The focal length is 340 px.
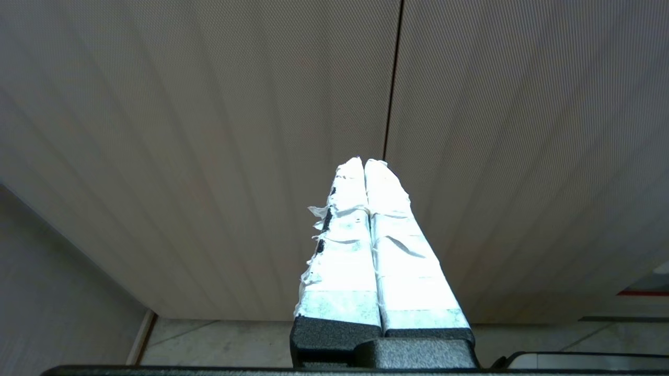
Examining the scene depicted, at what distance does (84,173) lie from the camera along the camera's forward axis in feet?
1.177

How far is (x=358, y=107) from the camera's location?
0.910ft

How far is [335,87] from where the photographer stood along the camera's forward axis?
264mm

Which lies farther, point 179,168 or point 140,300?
point 140,300

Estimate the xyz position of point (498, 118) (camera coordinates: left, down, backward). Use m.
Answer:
(-0.137, -0.063, -0.282)

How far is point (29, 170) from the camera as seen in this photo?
0.359 meters

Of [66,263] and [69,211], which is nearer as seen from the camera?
[69,211]

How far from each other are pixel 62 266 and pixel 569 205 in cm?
70.5

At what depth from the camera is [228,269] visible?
0.517m

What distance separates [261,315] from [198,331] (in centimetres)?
17.7

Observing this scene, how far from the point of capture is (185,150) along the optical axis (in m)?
0.324

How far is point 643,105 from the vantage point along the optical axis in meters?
0.269

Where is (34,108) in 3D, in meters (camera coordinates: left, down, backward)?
(0.264, -0.075, -0.295)

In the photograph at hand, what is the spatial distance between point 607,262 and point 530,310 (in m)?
0.184

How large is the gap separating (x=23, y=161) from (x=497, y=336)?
827 millimetres

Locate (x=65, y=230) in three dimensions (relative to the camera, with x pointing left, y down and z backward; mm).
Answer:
(365, 49, -454)

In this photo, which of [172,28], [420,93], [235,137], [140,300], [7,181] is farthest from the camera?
[140,300]

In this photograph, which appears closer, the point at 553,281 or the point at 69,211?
the point at 69,211

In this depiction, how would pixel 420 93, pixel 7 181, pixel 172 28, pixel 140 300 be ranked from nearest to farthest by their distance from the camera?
1. pixel 172 28
2. pixel 420 93
3. pixel 7 181
4. pixel 140 300

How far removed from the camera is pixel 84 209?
0.411 m

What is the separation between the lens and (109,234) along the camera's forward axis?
17.85 inches

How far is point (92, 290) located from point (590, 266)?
2.594ft

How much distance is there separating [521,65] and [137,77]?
0.293 m
